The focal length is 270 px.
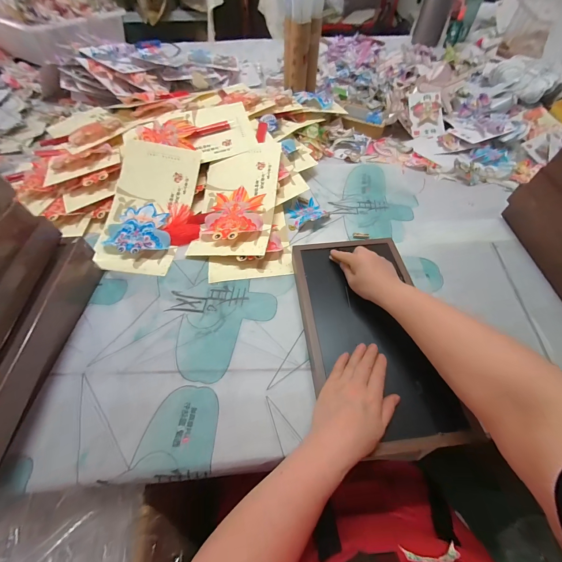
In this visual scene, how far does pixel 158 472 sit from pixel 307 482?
0.211 meters

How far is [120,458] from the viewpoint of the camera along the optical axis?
1.180 ft

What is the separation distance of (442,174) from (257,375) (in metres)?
0.727

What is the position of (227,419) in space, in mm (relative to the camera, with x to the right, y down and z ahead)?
(-79, 203, 388)

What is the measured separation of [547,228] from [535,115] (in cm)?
63.3

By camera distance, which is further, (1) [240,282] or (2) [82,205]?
(2) [82,205]

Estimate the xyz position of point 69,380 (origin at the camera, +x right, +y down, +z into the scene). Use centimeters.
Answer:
(-33.3, 15.7, 41.8)

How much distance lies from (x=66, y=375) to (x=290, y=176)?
584mm

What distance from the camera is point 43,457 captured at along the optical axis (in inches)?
14.56

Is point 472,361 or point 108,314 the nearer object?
point 472,361

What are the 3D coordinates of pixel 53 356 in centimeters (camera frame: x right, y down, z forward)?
(-36.3, 12.1, 42.3)

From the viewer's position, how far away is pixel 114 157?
0.658m

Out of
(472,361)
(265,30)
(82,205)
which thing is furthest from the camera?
(265,30)

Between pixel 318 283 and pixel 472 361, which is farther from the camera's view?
pixel 318 283

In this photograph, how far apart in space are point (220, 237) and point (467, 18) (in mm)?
1833

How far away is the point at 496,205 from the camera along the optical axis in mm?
651

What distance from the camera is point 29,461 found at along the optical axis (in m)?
0.362

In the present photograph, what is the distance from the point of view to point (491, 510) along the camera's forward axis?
0.456 metres

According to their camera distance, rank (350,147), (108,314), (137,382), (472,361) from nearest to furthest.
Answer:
(472,361) < (137,382) < (108,314) < (350,147)

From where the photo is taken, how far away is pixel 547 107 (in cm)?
85.8

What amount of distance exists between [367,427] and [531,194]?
586 millimetres

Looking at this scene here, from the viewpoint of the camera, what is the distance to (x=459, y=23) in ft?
4.367

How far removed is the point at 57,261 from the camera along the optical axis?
450 mm
